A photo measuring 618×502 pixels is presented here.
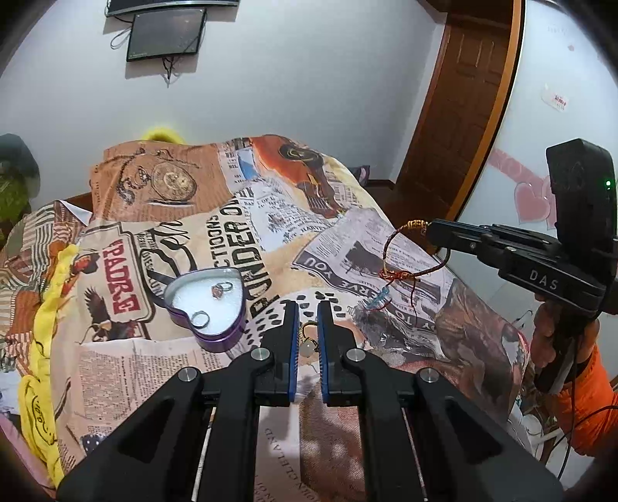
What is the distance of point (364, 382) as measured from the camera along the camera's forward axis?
0.216 feet

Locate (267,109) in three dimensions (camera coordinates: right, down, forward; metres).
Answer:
(-0.270, -0.880, 1.299)

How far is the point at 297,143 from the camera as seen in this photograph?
31.94 inches

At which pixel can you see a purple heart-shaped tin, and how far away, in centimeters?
(208, 304), 24.6 centimeters

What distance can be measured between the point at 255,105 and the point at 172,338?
142.9 centimetres

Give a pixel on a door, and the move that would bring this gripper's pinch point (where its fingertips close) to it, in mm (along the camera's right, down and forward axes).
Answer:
(463, 108), offset (1270, -1196, 1265)

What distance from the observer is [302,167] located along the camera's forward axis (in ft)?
2.35

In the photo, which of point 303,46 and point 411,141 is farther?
point 411,141

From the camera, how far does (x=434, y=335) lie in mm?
241

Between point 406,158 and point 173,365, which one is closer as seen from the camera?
point 173,365

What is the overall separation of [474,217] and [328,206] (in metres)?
0.99

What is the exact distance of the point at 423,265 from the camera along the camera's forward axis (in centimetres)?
40.4

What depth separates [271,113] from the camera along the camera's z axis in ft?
4.37

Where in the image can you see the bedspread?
(115, 366)

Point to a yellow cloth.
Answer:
[42,340]

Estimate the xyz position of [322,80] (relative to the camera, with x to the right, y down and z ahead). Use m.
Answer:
(0.084, -1.135, 1.313)

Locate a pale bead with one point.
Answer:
[306, 347]

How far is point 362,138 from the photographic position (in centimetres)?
181.4

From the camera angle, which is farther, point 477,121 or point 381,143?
point 381,143

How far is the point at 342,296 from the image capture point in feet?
0.92

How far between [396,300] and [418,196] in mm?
2038

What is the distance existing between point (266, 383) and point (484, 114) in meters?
2.12
